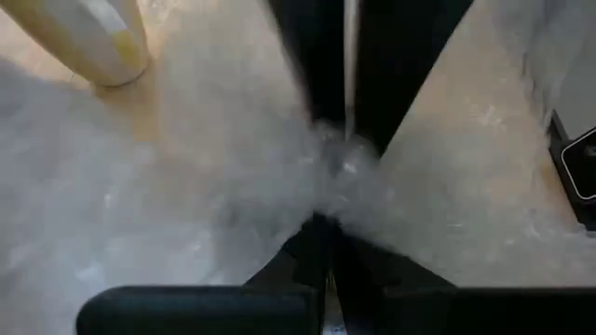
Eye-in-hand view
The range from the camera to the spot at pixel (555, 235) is 21.3 cm.
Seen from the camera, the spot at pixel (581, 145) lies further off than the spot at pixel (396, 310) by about 16.3 cm.
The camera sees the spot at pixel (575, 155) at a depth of 21.8 cm.
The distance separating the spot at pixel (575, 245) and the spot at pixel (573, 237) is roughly 0.5 cm.
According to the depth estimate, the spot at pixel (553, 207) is 22.2 cm from the camera.
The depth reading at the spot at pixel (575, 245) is 21.0 cm.
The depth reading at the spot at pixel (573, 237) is 21.2 cm.
